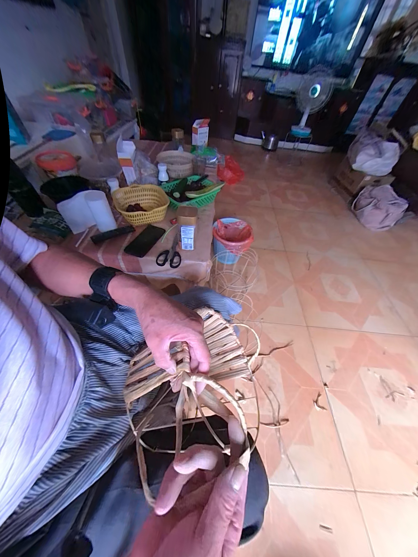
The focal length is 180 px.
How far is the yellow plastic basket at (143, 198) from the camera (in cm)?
73.3
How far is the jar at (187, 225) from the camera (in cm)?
60.4
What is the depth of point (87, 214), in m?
0.610
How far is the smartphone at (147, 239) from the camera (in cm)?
66.2
